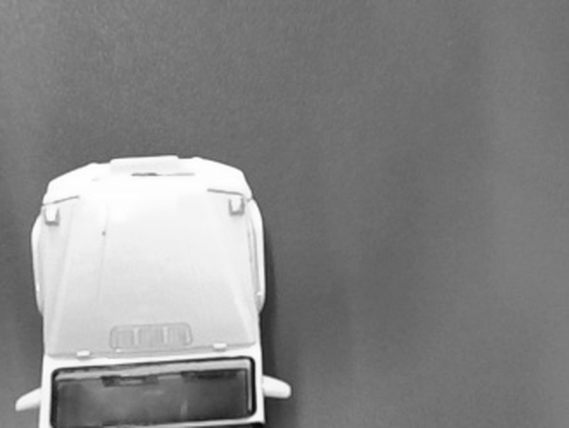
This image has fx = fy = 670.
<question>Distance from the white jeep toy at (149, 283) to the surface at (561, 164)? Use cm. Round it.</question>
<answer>roughly 11 centimeters</answer>
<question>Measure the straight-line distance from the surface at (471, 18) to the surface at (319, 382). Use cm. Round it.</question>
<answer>roughly 10 centimeters</answer>
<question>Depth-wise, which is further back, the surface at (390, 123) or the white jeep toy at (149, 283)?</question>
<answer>the surface at (390, 123)</answer>
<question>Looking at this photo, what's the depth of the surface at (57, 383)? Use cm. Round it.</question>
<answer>roughly 13 centimeters</answer>
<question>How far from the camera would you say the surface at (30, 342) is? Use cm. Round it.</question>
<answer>roughly 16 centimeters</answer>
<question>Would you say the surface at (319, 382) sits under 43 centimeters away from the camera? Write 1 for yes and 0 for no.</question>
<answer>1</answer>
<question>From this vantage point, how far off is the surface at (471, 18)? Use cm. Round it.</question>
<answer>roughly 18 centimeters</answer>
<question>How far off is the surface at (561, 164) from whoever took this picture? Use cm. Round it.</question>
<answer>roughly 18 centimeters</answer>
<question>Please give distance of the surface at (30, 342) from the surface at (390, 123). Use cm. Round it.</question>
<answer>roughly 11 centimeters</answer>
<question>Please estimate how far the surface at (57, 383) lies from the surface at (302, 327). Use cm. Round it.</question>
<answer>roughly 7 centimeters</answer>
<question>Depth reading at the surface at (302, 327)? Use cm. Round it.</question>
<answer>roughly 18 centimeters</answer>
